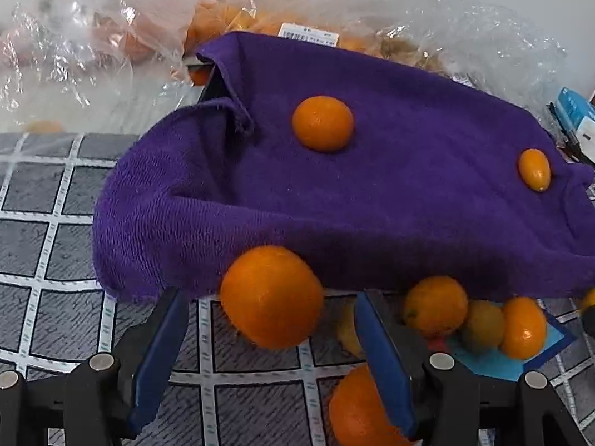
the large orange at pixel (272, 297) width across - 4.1cm
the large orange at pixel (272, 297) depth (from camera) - 11.9cm
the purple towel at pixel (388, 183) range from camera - 21.5cm
